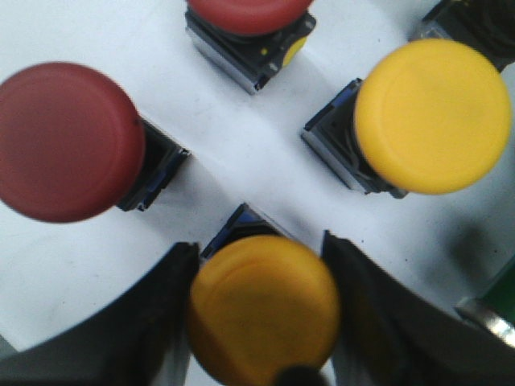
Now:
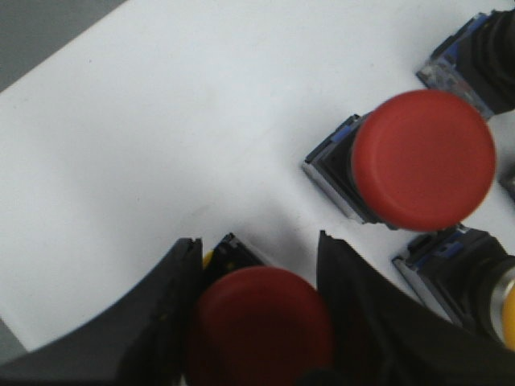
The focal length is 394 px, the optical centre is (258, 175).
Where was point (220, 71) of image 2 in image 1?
out of view
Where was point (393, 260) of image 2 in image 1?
[301, 135]
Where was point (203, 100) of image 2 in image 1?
out of view
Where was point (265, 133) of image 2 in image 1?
[151, 12]
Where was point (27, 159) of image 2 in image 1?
out of view
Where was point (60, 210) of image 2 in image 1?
out of view
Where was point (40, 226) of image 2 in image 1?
out of view
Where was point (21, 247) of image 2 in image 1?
out of view
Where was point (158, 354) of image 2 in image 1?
on the gripper
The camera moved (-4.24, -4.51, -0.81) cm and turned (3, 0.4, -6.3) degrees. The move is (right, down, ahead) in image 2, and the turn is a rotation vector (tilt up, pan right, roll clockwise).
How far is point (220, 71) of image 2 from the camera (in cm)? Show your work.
Same point in image 1: out of view, so can't triangulate
Depth by eye ≈ 17.9 cm
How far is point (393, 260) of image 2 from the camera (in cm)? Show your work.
Same point in image 1: (301, 135)
Lens distortion: small
Without the rotation = (301, 135) rotated by (-3, -0.4, 6.3) degrees = (301, 161)
Disparity in y = 161 - 260 = -99 px
Pixels from centre = 161 - 175 = -14 px
Depth = (focal length * move down - pixels from centre * move ahead) / disparity = (394 * (-4.51) - (-14) * (-0.81)) / (-99) = (-1776.94 - 11.34) / (-99) = -1788.28 / (-99) = 18.1 cm
